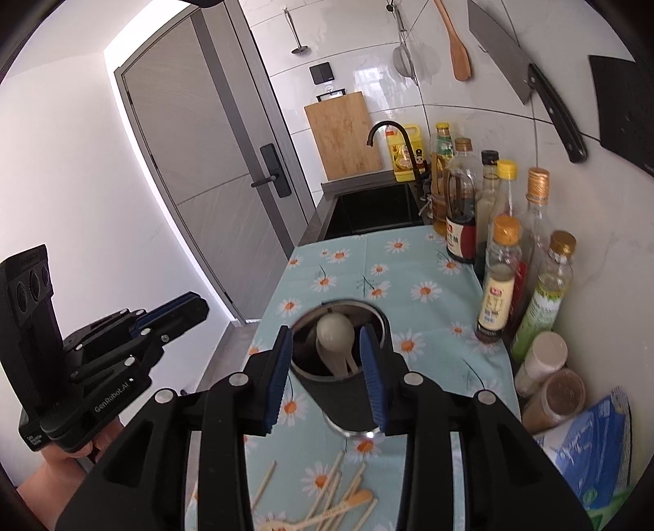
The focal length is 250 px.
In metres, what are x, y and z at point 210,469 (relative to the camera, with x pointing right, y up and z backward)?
(-0.027, -0.048, -0.041)

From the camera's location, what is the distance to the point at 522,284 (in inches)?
10.26

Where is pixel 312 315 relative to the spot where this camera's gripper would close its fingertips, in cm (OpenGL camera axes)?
(-1.5, -1.3, -14.9)

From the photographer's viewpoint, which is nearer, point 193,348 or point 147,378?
point 147,378

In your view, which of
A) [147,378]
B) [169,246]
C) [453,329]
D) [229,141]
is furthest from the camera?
[169,246]

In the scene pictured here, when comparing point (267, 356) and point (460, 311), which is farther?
point (460, 311)

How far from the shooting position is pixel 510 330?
0.30 m

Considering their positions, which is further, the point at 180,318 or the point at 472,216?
the point at 472,216

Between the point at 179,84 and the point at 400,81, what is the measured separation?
109.4cm

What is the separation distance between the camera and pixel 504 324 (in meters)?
0.30

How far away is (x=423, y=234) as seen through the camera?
0.63 meters

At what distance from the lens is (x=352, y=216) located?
1112 millimetres

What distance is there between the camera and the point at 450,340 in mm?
359

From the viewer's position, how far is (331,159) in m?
1.03

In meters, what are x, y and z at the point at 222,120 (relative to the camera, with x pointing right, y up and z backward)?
(-0.502, 0.746, -1.009)

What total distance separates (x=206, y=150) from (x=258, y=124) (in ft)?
1.11

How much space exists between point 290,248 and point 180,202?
764 mm

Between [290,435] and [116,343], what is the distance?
0.28 m

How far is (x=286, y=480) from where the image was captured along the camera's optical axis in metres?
0.25

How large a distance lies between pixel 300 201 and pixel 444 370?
1.08 m

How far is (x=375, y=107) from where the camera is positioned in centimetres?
87.4

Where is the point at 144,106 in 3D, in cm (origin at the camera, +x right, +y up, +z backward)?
(-105.0, 96.3, -93.5)

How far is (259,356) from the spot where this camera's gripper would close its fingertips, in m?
0.04

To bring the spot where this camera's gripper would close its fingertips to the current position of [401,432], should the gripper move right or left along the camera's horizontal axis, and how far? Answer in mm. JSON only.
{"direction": "right", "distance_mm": 23}

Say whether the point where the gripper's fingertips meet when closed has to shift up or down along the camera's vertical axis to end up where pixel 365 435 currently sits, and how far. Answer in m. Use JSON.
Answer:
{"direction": "down", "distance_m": 0.183}

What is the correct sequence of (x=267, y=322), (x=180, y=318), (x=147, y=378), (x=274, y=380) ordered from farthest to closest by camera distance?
(x=267, y=322) → (x=180, y=318) → (x=147, y=378) → (x=274, y=380)

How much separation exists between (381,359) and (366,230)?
3.498 feet
